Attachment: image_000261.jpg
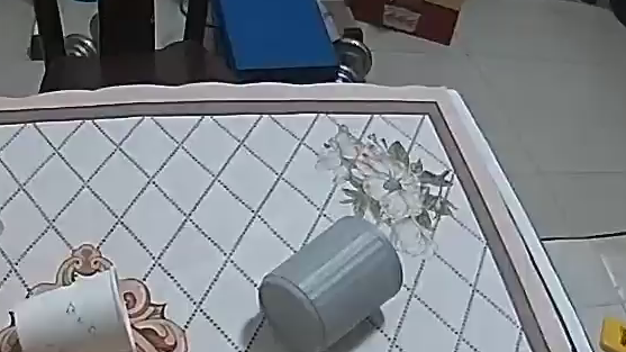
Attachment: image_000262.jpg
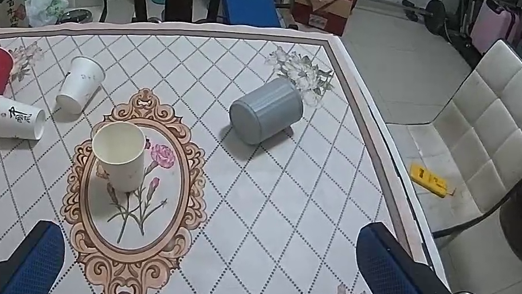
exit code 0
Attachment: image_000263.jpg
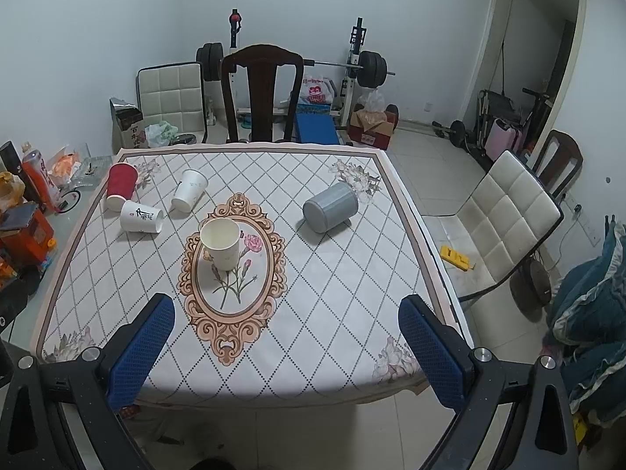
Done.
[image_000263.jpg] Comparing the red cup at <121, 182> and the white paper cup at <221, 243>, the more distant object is the red cup.
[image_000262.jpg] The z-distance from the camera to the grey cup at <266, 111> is 54.1 cm.
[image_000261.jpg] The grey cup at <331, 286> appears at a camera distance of 54.5 cm.
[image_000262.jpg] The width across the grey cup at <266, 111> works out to 7.9 cm.
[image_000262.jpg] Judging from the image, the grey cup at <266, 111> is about 12.6 cm long.
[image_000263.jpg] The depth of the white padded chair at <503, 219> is 81.9 cm.
